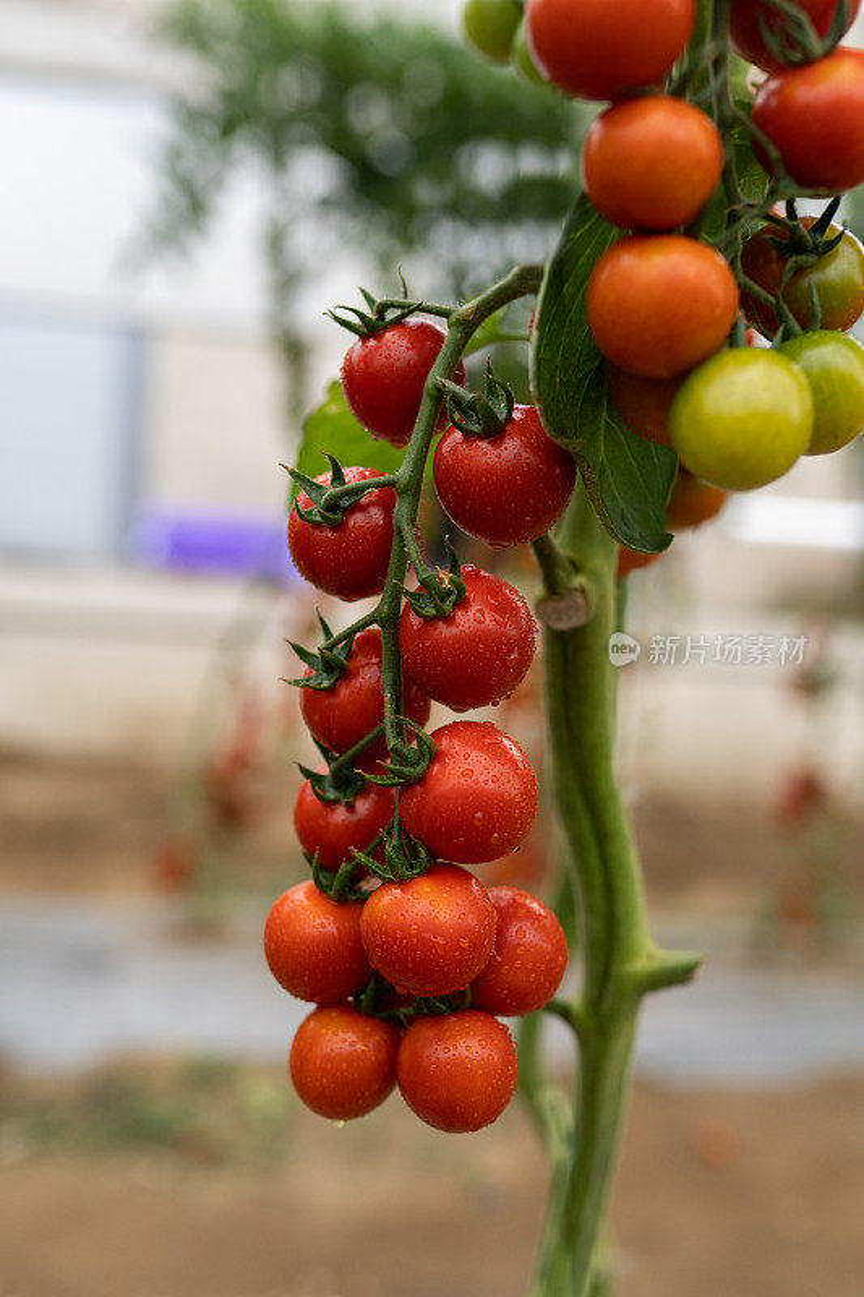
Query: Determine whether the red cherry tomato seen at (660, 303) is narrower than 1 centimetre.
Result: No
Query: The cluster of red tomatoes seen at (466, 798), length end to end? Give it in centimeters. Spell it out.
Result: Seventeen centimetres
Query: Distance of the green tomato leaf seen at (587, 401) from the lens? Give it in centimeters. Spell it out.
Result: Forty centimetres
